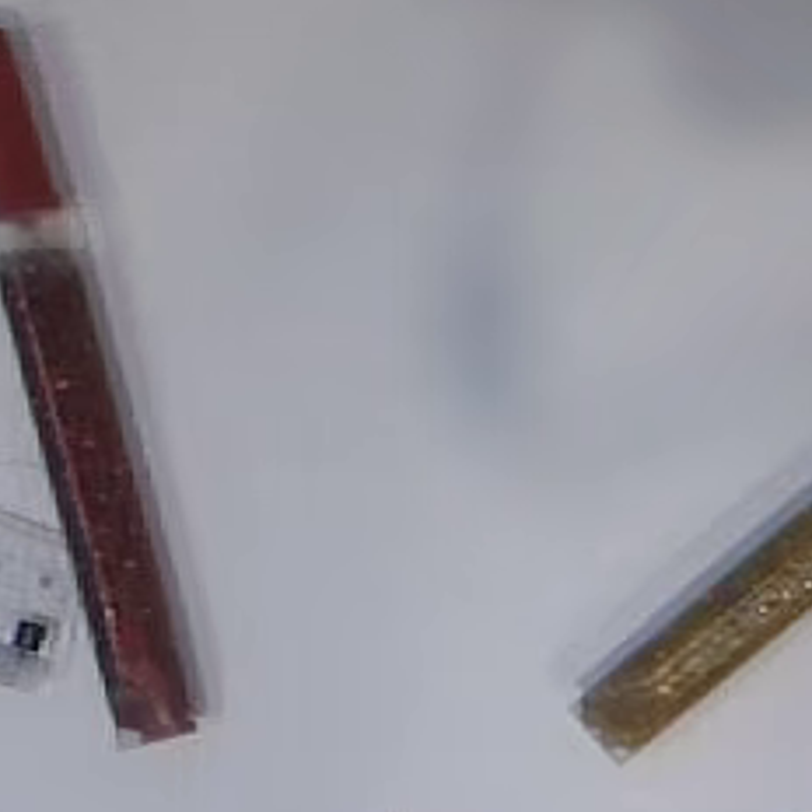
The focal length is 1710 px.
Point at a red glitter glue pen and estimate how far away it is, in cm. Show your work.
Location: (40, 253)
Endpoints: (28, 394), (113, 373)
Apparent size = sqrt((113 - 28)^2 + (394 - 373)^2) = 88 px
Real size: about 1.5 cm
Distance from the camera = focal length * real size / apparent size = 1710 * 1.5 / 88 = 29.1 cm
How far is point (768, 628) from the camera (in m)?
0.300
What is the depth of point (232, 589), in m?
0.322
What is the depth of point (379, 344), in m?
0.311
